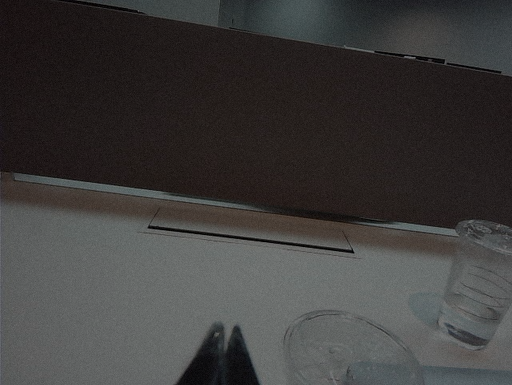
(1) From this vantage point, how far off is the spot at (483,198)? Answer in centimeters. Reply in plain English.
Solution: The camera's distance to the spot at (483,198) comes out to 77.9 centimeters.
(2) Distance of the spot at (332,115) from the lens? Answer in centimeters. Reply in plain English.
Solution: Judging by eye, the spot at (332,115) is 69.9 centimeters from the camera.
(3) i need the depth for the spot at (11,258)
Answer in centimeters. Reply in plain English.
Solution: Looking through the camera, the spot at (11,258) is about 50.4 centimeters away.
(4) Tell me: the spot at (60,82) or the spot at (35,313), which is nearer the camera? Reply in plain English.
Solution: The spot at (60,82) and the spot at (35,313) differ in depth, and the closer of them is the spot at (35,313).
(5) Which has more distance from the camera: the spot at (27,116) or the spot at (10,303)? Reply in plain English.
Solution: Out of the spot at (10,303) and the spot at (27,116), the one further from the camera is the spot at (27,116).
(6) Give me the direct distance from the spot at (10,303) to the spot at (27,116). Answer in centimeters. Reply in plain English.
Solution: The segment joining the spot at (10,303) and the spot at (27,116) has a length of 40.9 centimeters.
